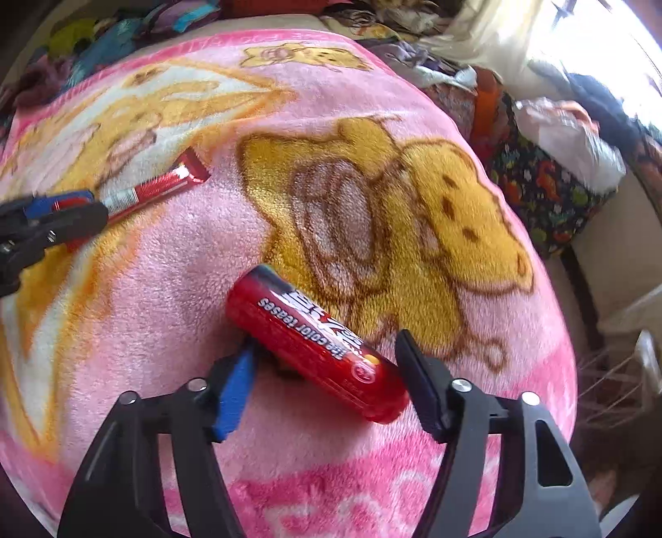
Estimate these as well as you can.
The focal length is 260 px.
Which would the camera see as farther away: the wrapper seen at [165, 186] or the red cylindrical tube seen at [314, 343]? the wrapper
distance camera the surface at [490, 124]
Use m. roughly 1.008m
Find out if the surface at [320, 195] is farther than 0.2m from the camera
Reply YES or NO. NO
For this image, determine the depth of the surface at [198, 205]. Use m. roughly 0.112m
For this photo, is the surface at [222, 178] or the surface at [484, 121] closer to the camera? the surface at [222, 178]
